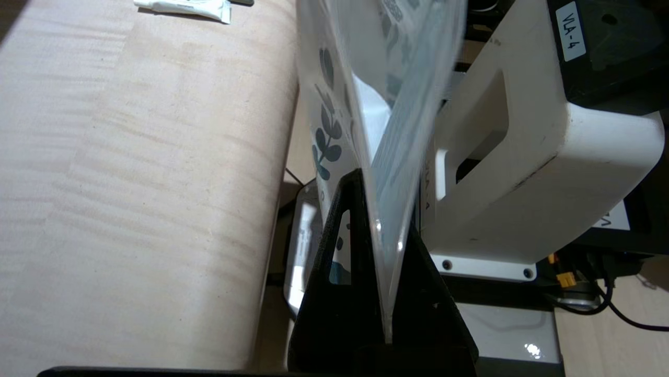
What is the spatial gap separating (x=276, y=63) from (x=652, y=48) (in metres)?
0.24

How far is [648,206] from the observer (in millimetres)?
395

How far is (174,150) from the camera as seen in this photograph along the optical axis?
233mm

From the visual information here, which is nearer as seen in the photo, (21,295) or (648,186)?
(21,295)

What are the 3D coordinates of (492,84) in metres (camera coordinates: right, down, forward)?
(0.126, -0.087, 0.275)

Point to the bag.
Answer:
(376, 104)

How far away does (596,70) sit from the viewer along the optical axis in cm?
17.8

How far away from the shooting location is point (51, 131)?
22.5cm

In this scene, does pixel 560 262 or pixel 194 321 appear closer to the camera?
pixel 194 321

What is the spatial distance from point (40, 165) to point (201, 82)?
0.12 m

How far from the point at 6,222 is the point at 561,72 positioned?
0.34 metres

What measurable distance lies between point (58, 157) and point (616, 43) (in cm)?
33.9

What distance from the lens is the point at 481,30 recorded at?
20.27 inches

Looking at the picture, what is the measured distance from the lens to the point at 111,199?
0.21 metres

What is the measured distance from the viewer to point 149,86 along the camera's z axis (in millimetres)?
248

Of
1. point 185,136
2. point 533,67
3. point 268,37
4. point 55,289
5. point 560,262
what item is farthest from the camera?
point 560,262

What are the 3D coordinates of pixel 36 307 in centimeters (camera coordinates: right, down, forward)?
(-16.8, 6.4, 18.7)

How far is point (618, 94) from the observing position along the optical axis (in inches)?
6.84
